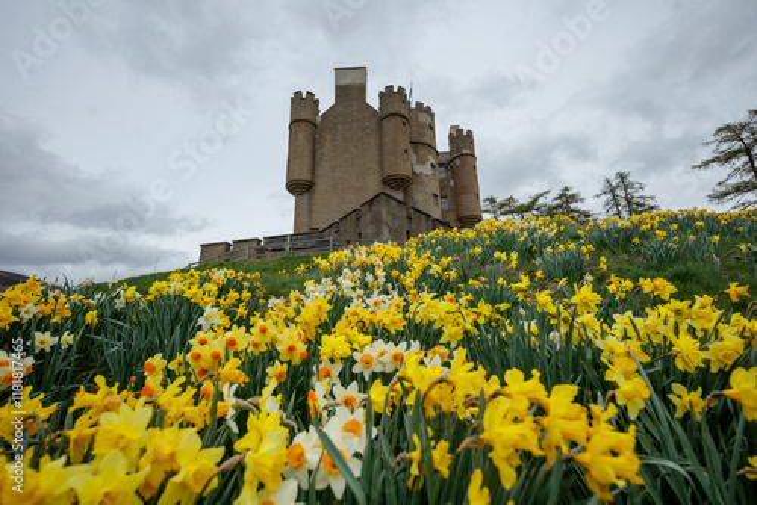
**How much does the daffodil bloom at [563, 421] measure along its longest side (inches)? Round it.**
~3 inches

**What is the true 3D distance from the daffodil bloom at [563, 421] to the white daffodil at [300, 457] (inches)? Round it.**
~12 inches

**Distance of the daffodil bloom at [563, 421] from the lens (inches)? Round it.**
~17 inches

